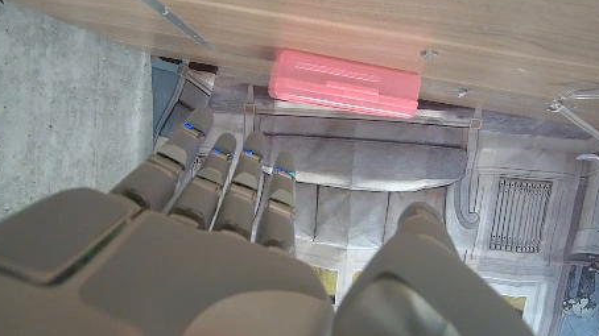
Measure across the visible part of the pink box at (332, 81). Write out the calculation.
True size ≈ 20.4 cm
Opposite edges: (273, 72), (417, 96)
Apparent size = √((417 - 273)² + (96 - 72)²) = 146 px
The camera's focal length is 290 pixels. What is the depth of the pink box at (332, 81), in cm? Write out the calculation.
Depth = focal length × true size / apparent size = 290 × 20.4 / 146 = 40.5 cm
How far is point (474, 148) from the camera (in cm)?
79.7
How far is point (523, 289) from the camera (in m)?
0.841
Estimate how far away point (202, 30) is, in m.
0.359
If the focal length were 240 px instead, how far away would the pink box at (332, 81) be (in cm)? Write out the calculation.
Depth = focal length × true size / apparent size = 240 × 20.4 / 146 = 33.5 cm
